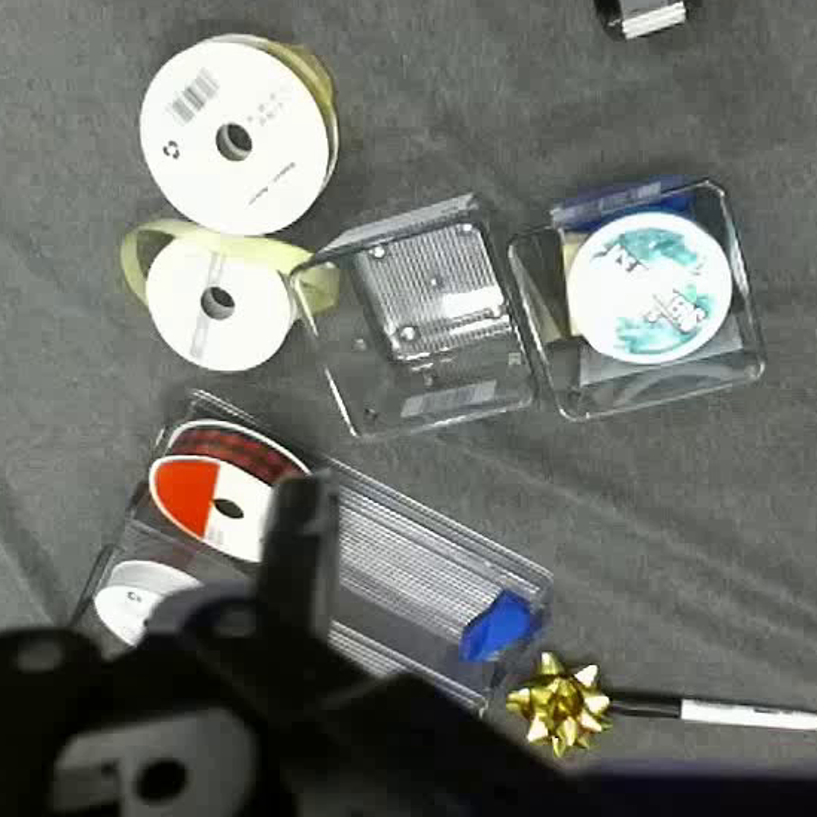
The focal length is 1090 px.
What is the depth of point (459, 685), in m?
0.703
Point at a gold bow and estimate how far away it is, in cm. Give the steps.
Pixel: (563, 703)
Opposite edges: (533, 679), (599, 732)
Apparent size = √((599 − 533)² + (732 − 679)²) = 85 px
Actual size ≈ 5.6 cm
Depth = focal length × actual size / apparent size = 1090 × 5.6 / 85 = 71.8 cm
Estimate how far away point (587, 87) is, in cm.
54.7
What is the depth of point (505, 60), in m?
0.547
